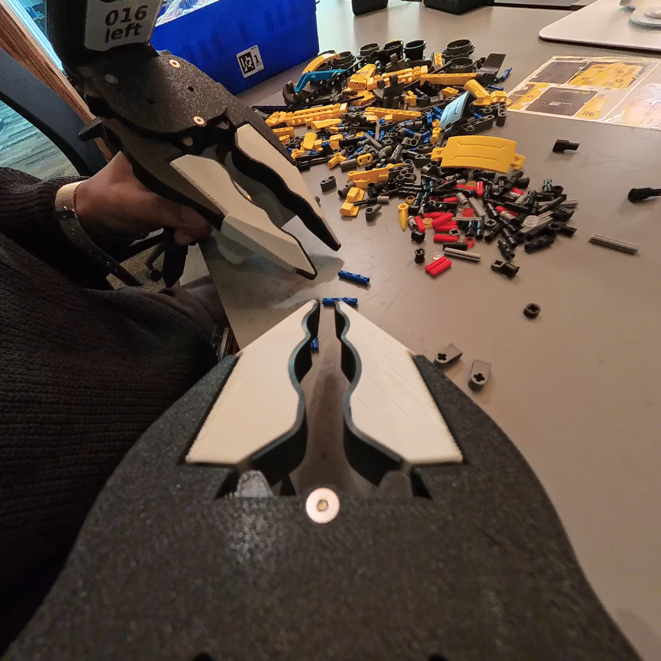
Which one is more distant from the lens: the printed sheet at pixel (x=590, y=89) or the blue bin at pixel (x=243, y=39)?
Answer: The farther one is the blue bin.
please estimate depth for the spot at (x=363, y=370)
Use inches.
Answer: That's 3.6in.
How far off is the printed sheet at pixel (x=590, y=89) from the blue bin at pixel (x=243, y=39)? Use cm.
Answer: The distance is about 47.7cm.
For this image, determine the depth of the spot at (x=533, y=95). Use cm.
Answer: Estimated at 28.3cm.
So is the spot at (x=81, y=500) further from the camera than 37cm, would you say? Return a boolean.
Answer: false
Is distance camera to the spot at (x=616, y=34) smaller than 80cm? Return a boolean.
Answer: true
